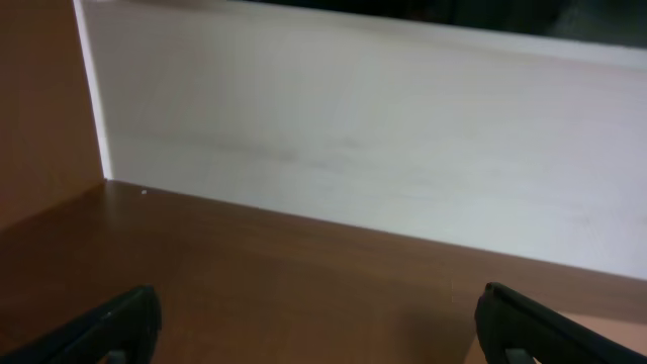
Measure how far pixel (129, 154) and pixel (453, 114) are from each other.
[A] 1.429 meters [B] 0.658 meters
[B]
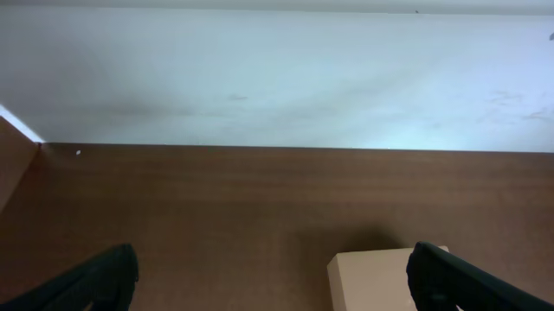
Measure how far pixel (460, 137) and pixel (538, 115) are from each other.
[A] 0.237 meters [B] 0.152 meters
[B]
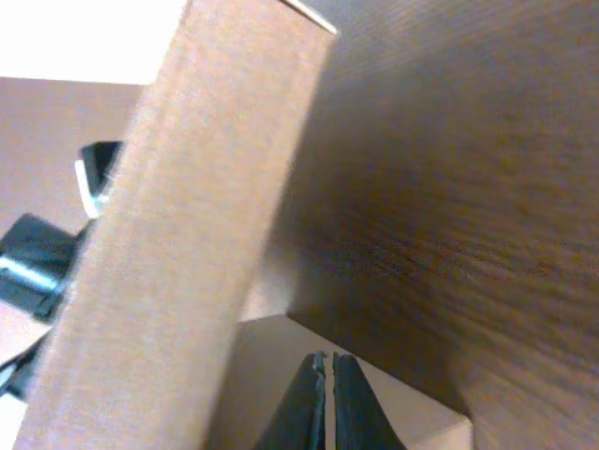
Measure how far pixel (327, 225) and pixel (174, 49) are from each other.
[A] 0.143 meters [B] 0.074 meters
[A]
